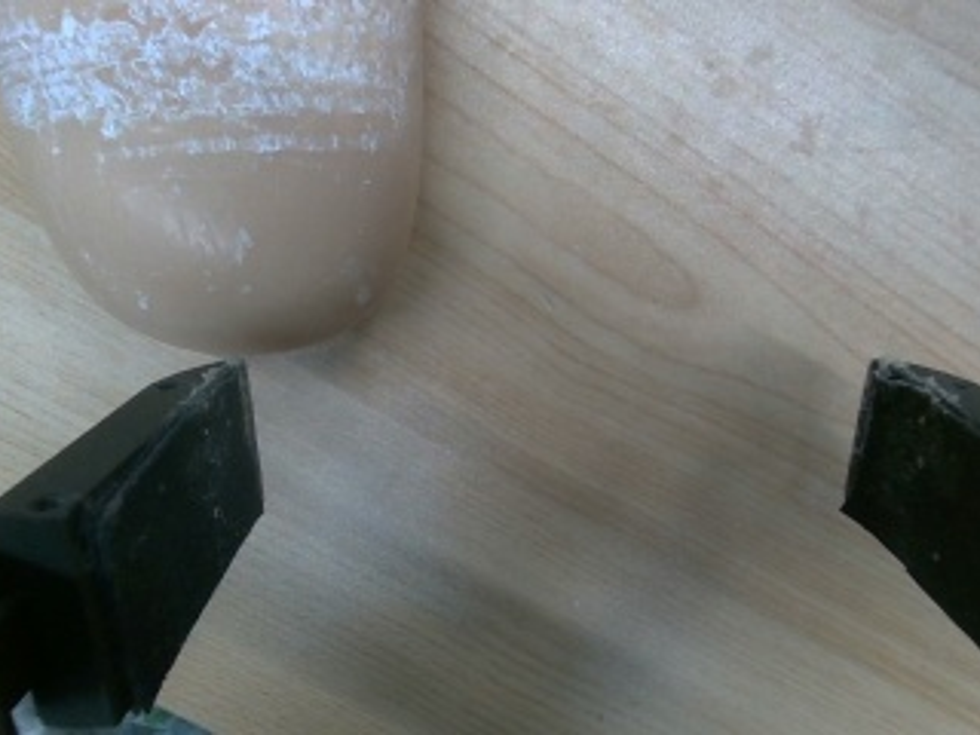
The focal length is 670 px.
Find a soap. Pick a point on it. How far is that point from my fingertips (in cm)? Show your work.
Where the fingertips would meet: pixel (569, 405), depth ≈ 11.2 cm
Soap: pixel (218, 114), depth ≈ 8.2 cm
Forward = object depth - fingertip depth = 8.2 - 11.2 = -3.0 cm
Right of the fingertips ≈ -4.5 cm
Down from the fingertips ≈ -3.8 cm
Straight-line distance = sqrt(forward^2 + right^2 + down^2) = sqrt((-3.0)^2 + (-4.5)^2 + (-3.8)^2) = 6.6 cm
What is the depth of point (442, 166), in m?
0.107
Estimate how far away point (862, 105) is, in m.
0.102
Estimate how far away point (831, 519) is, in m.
0.119
